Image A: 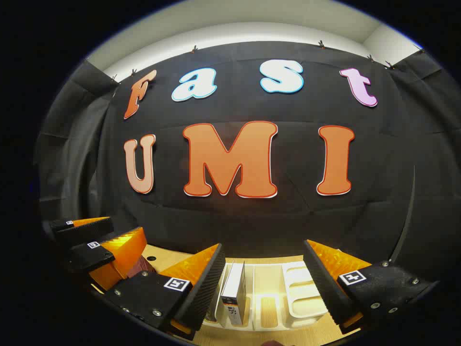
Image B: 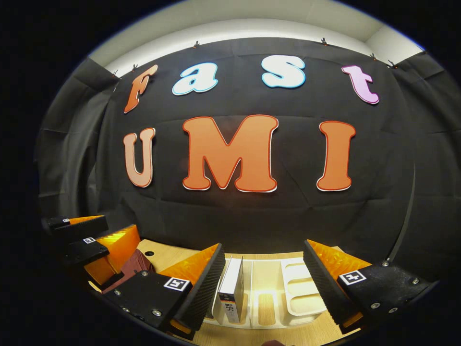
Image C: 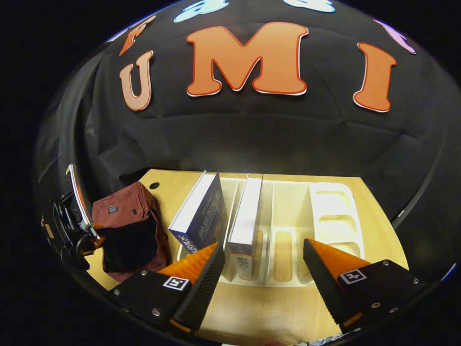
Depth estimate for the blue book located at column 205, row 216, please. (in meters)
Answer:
0.238
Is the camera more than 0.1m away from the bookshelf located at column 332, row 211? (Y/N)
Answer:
Y.
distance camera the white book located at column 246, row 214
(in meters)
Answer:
0.193
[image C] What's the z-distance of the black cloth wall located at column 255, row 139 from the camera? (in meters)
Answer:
0.495
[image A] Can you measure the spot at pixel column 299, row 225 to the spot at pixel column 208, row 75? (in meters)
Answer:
0.806
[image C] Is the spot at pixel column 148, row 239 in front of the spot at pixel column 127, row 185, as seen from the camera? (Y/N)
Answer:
Y.
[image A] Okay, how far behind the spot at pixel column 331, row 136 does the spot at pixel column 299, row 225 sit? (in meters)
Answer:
0.072
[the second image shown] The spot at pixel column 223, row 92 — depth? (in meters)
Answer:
0.517
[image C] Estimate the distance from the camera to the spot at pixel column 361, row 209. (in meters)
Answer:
0.383
